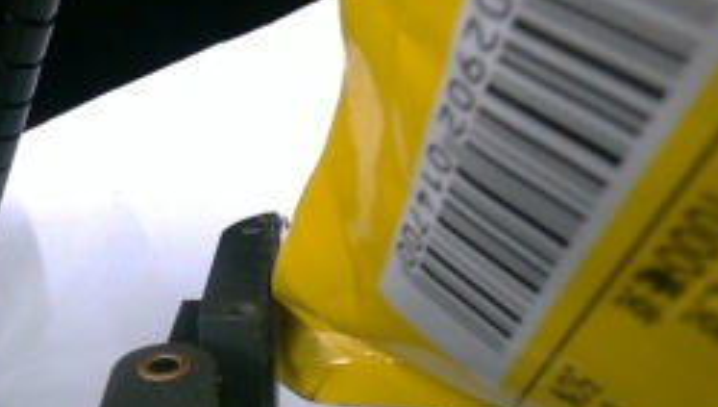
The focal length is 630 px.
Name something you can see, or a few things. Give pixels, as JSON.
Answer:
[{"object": "black cable", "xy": [1, 137]}]

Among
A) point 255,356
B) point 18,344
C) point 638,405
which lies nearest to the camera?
point 638,405

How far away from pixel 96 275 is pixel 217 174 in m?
0.076

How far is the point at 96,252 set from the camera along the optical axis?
0.928 ft

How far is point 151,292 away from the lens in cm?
26.1

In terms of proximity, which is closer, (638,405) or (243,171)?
(638,405)

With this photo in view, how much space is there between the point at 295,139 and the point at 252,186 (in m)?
0.036

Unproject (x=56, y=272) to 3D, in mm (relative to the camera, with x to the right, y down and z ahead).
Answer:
(-141, 32, 277)

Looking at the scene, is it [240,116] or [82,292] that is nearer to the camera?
[82,292]

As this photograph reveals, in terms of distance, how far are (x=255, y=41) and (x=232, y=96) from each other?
0.177ft

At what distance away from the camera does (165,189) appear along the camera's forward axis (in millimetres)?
307

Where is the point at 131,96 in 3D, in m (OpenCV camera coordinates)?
(-0.137, -0.064, 0.368)

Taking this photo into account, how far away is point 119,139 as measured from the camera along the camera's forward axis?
0.340 m

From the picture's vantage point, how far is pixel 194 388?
0.219 feet

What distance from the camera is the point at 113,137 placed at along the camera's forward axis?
0.344m

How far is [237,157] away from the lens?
1.032 ft

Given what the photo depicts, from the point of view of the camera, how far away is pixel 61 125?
0.359m
